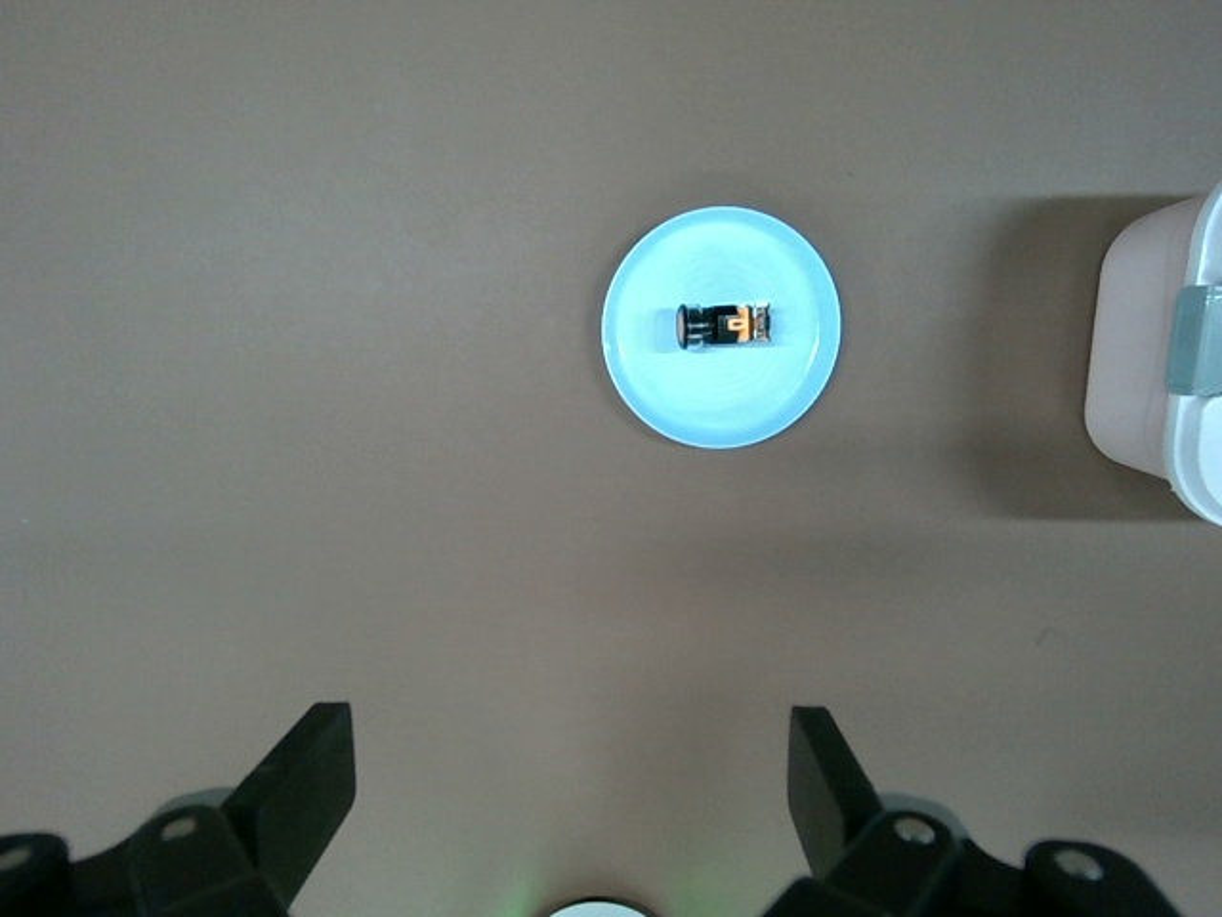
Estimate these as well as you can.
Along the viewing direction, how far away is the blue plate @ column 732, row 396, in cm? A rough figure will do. 60 centimetres, roughly.
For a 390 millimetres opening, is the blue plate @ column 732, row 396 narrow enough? yes
